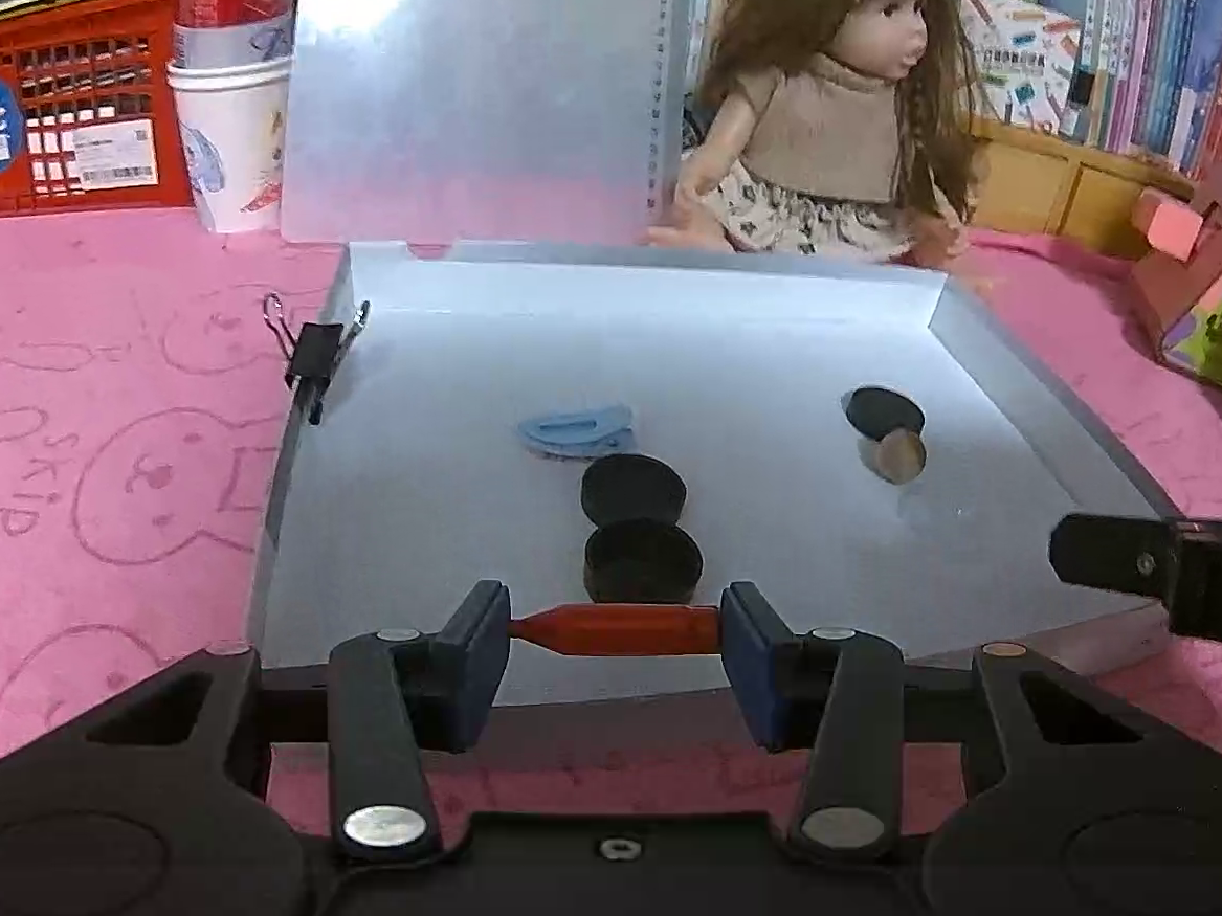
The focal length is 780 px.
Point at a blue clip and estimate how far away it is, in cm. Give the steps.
Pixel: (575, 428)
Endpoints: (524, 443), (633, 428)
Apparent span = sqrt((633 - 524)^2 + (443 - 428)^2) = 110 px
Real span ≈ 3.8 cm
Depth = focal length * real span / apparent span = 780 * 3.8 / 110 = 26.9 cm
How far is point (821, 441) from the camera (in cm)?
29.8
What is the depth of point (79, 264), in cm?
35.1
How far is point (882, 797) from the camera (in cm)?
6.3
